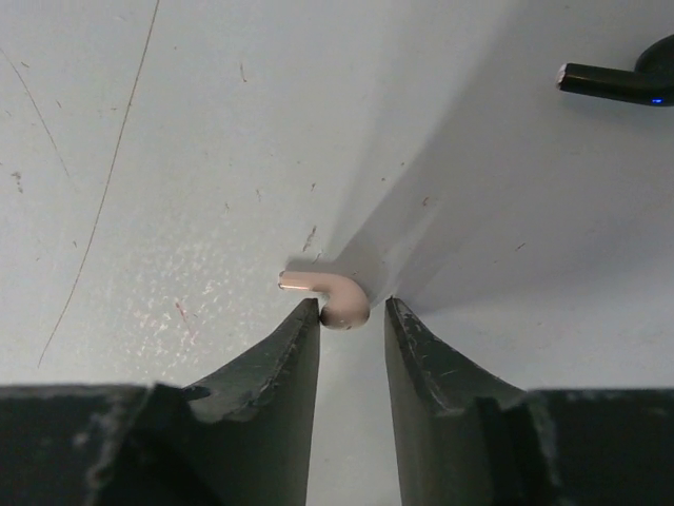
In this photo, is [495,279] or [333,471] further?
[333,471]

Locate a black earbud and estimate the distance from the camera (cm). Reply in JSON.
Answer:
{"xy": [656, 72], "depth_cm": 9.3}

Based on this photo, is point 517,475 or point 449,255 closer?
point 517,475

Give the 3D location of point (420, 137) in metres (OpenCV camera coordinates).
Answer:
(0.023, -0.031, 0.122)

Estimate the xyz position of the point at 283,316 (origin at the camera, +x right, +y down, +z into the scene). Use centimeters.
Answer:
(-1.9, 2.3, 16.2)

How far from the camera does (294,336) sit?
0.346 feet

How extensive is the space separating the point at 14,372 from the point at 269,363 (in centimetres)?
18.8

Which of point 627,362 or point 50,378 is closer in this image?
point 627,362

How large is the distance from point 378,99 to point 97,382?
0.175 metres

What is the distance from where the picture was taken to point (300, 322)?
11.6 cm

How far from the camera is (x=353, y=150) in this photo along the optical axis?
12.8cm

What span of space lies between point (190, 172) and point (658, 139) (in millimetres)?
130

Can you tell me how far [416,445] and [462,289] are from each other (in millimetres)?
77

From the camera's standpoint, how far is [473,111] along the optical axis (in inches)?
4.55

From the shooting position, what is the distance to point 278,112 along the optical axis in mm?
128

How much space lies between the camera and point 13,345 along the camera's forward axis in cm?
20.5

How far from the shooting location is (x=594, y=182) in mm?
117

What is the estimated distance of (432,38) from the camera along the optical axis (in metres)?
0.110

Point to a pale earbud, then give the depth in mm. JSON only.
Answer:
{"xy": [337, 299], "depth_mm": 149}
